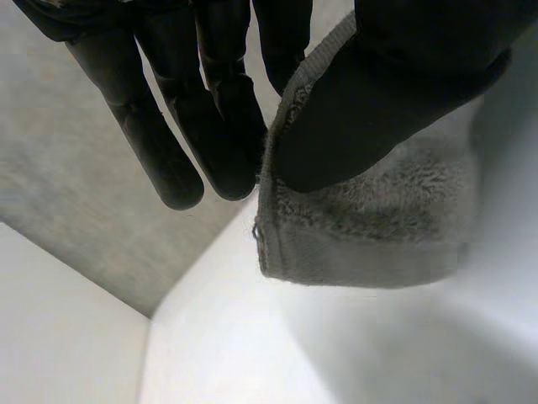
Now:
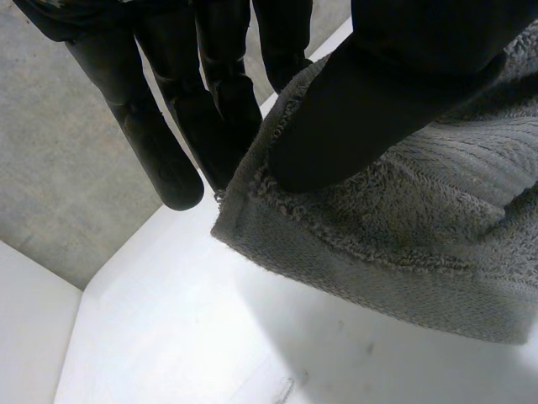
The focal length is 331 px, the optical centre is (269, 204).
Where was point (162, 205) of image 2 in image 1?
[220, 235]
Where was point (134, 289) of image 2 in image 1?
[203, 320]
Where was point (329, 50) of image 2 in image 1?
hidden
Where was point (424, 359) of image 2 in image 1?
out of view
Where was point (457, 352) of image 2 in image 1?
out of view
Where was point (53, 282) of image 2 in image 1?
[124, 311]
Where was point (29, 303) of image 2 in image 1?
[107, 332]
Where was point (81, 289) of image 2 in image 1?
[149, 318]
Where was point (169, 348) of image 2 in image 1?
[247, 385]
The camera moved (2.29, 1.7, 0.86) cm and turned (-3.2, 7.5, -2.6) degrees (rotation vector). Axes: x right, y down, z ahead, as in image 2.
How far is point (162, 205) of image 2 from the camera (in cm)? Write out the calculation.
In image 1: (220, 235)
Lens distortion: small
Corrected for the turn = (220, 235) rotated by (3.2, -7.5, 2.6) degrees = (174, 214)
Disparity in x = 174 − 162 = 12 px
Pixels from centre = 174 − 269 = -95 px
Depth = (focal length × move right − pixels from centre × move ahead) / disparity = (331 × 2.29 − (-95) × 0.86) / 12 = (757.99 − (-81.7)) / 12 = 839.69 / 12 = 70.0 cm
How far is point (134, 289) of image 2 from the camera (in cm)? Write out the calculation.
In image 1: (203, 320)
Lens distortion: small
Corrected for the turn = (203, 320) rotated by (3.2, -7.5, 2.6) degrees = (153, 299)
Disparity in x = 153 − 134 = 19 px
Pixels from centre = 153 − 269 = -116 px
Depth = (focal length × move right − pixels from centre × move ahead) / disparity = (331 × 2.29 − (-116) × 0.86) / 19 = (757.99 − (-99.76)) / 19 = 857.75 / 19 = 45.1 cm
